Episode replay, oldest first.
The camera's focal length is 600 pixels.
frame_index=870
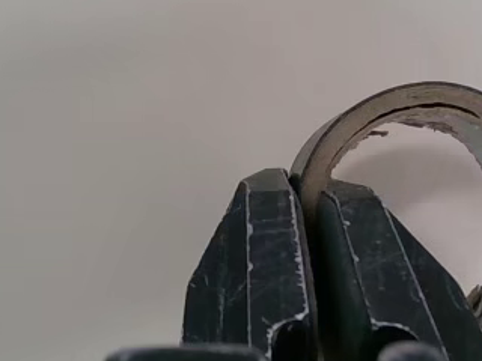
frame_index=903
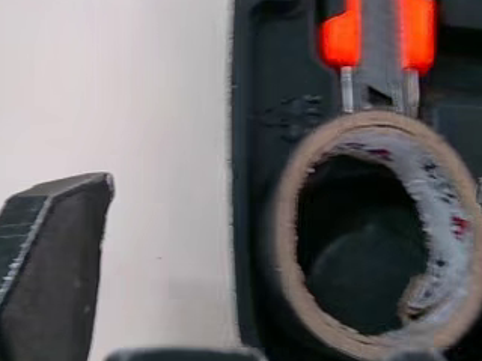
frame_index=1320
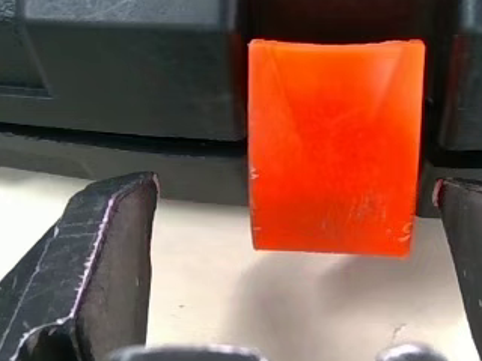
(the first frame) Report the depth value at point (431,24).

Looks like 0.13 meters.

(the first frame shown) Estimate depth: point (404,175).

Roughly 0.11 meters.

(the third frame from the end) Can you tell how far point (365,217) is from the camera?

About 0.08 meters.

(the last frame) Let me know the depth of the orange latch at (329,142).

About 0.10 meters from the camera.

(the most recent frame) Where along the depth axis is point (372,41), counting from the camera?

Looks like 0.10 meters.

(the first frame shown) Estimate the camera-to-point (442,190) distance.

Its depth is about 0.11 meters.

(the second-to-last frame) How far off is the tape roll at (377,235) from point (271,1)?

It's about 0.06 meters.

